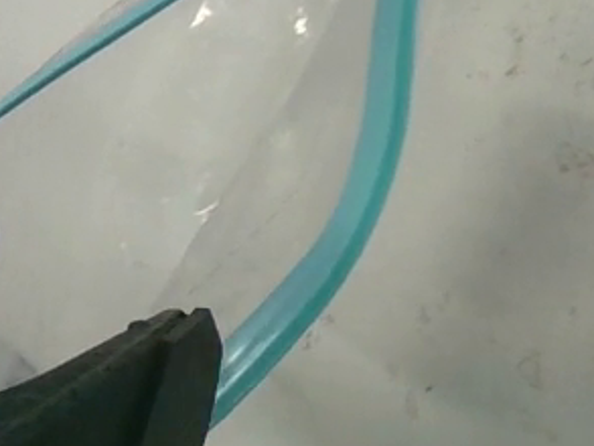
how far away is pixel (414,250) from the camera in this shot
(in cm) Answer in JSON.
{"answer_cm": 36.3}
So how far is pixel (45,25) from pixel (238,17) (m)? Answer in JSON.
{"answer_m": 0.167}
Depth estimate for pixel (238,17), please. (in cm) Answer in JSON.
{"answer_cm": 44.1}
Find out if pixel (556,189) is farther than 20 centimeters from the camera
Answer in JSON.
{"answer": true}
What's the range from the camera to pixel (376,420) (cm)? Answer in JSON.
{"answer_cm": 37.5}
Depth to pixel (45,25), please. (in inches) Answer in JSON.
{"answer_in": 22.0}
